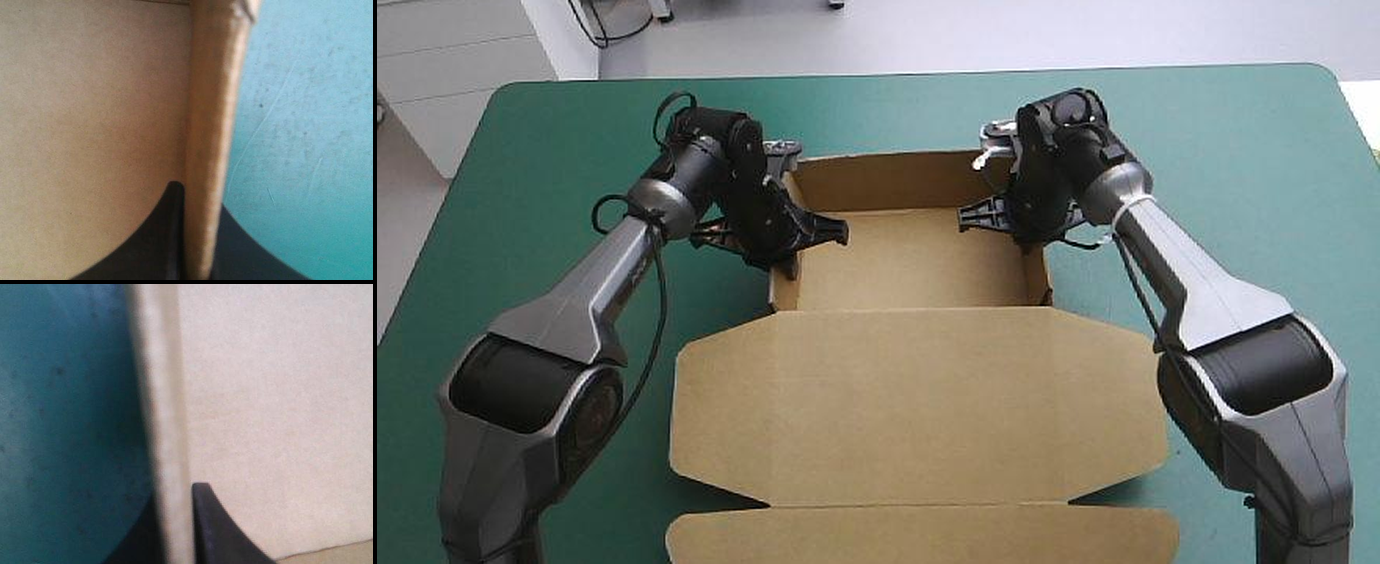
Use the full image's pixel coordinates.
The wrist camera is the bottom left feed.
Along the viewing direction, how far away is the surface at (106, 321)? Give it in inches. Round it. ~5 inches
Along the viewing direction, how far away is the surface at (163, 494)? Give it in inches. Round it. ~4 inches
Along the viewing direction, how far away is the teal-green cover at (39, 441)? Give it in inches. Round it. ~6 inches
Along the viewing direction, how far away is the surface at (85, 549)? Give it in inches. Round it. ~7 inches
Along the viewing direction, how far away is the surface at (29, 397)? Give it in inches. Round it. ~6 inches
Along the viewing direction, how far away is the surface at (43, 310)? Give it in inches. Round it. ~5 inches
